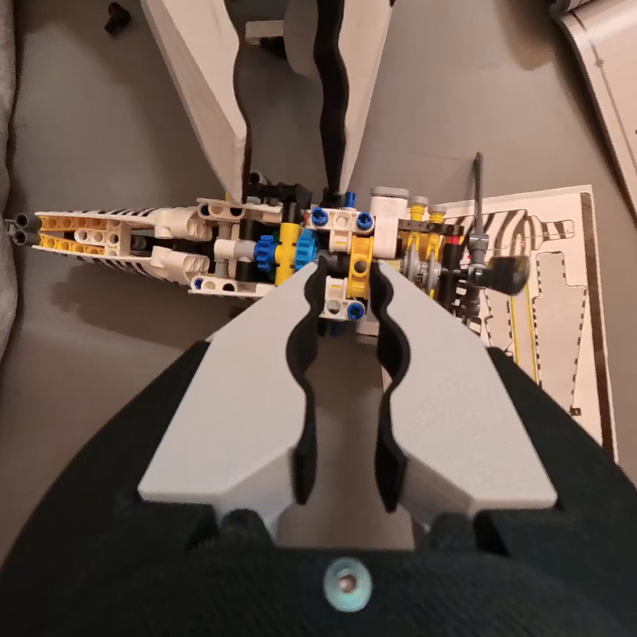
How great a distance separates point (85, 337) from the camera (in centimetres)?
25.4

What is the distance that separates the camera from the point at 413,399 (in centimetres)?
8.0

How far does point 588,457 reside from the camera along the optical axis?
0.067m

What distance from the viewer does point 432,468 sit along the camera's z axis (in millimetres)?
67

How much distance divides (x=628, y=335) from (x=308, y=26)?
0.625 feet

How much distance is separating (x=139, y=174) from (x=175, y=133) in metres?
0.031

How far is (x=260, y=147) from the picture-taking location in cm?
21.8

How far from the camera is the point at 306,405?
0.080 metres

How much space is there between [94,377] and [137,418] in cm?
20.0

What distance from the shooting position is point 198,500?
0.217 feet

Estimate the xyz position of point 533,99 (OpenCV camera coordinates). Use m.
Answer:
(0.102, -0.103, 0.181)

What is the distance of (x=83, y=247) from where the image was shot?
0.199 m

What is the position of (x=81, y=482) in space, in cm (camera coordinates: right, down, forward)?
(-3.7, 2.6, 7.0)

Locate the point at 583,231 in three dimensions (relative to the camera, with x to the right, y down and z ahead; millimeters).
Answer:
(124, -40, 180)

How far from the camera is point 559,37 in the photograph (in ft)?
0.579
